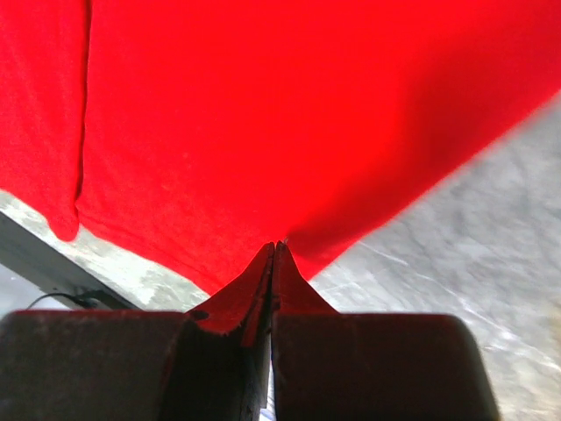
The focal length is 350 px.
**Question:** Where along the depth axis is the spot at (x=114, y=131), counting from the camera?
1: 32 centimetres 2: 16 centimetres 3: 8 centimetres 4: 4 centimetres
**Answer:** 2

**Question:** Guess how far the spot at (x=256, y=218) is from the lens.
1: 26 centimetres 2: 16 centimetres
**Answer:** 2

**Question:** Is it the spot at (x=136, y=254) or the spot at (x=507, y=57) that's farther from the camera?
1: the spot at (x=136, y=254) 2: the spot at (x=507, y=57)
**Answer:** 1

**Question:** From this vantage point, how far off is the spot at (x=429, y=101)?
1: 28 centimetres 2: 10 centimetres 3: 17 centimetres 4: 47 centimetres
**Answer:** 2

**Question:** How far away does the spot at (x=483, y=60) sit from the point where this was shot?
1: 23 centimetres 2: 14 centimetres 3: 5 centimetres 4: 9 centimetres
**Answer:** 4

**Question:** Between the spot at (x=136, y=254) and the spot at (x=429, y=101), what's the distance?
1: 32 centimetres 2: 49 centimetres 3: 21 centimetres
**Answer:** 3

**Question:** Where along the depth axis is the spot at (x=524, y=239), counting from the camera?
1: 25 centimetres 2: 6 centimetres 3: 13 centimetres 4: 3 centimetres
**Answer:** 3

